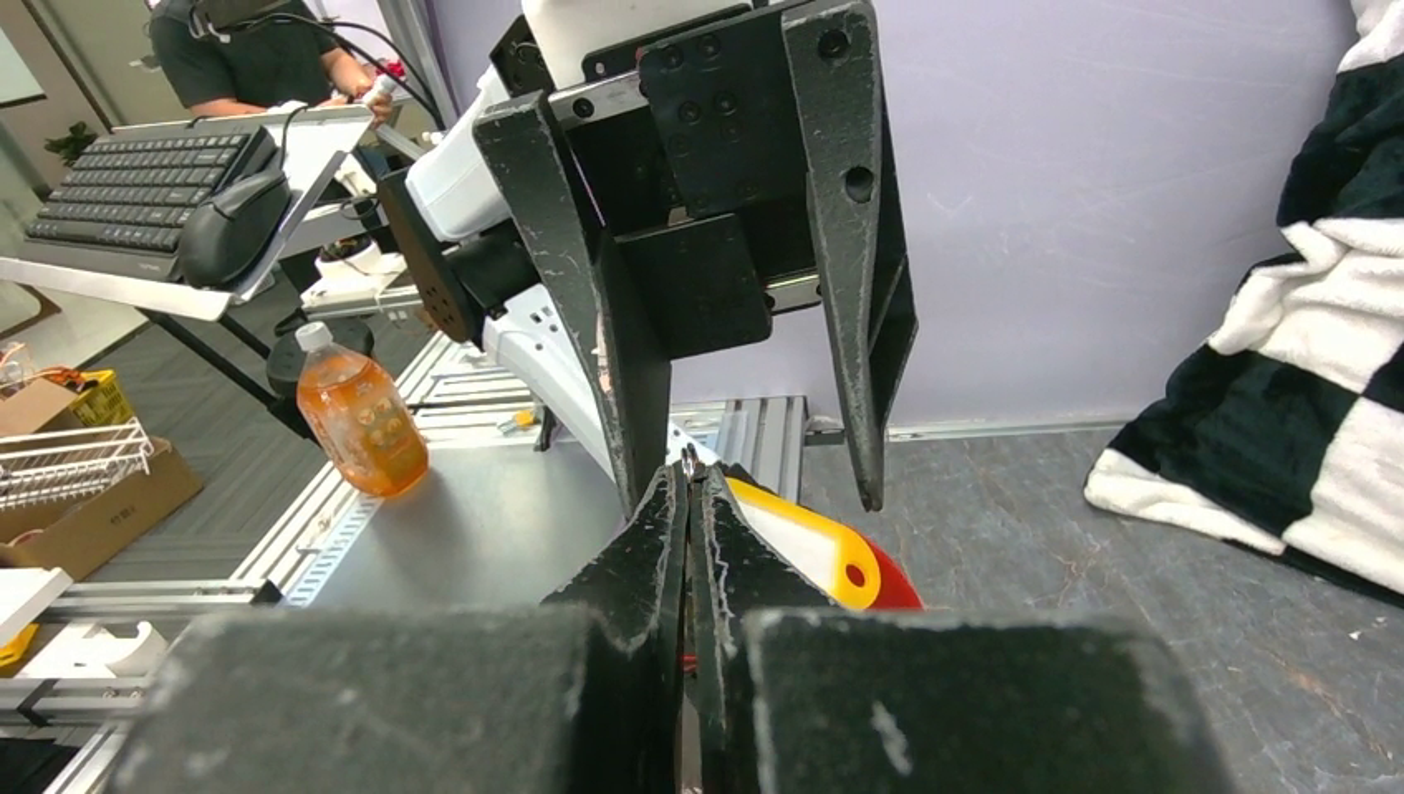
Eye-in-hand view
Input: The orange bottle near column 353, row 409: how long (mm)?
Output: Approx. 203 millimeters.
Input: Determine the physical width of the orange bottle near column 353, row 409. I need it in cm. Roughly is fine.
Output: Approx. 9 centimeters.
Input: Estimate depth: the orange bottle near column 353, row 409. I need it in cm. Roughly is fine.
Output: Approx. 73 centimeters.
